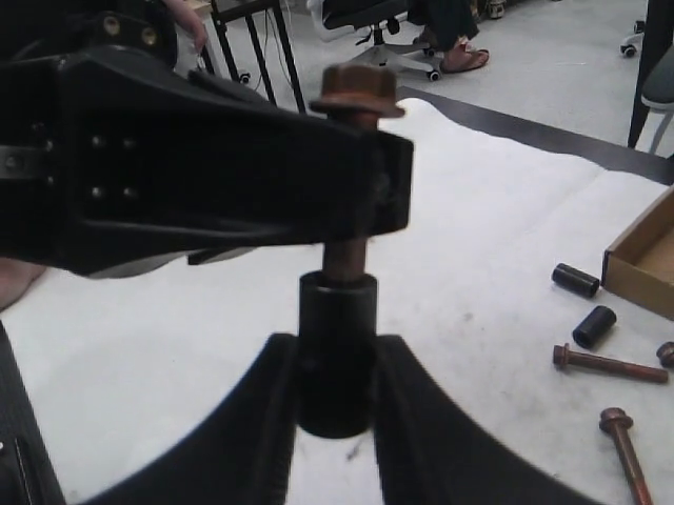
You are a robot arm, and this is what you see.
**Estimate depth: the black sleeve at pixel (337, 347). Report lengths in cm. Answer "none" if you can't see it.**
About 10.8 cm.

**Give a pixel on a smooth grey floor, and its distance along the optical axis in cm. Answer "none" if you can't see it.**
(548, 53), 272.6 cm

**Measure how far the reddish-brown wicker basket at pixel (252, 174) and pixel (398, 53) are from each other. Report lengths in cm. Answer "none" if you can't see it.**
none

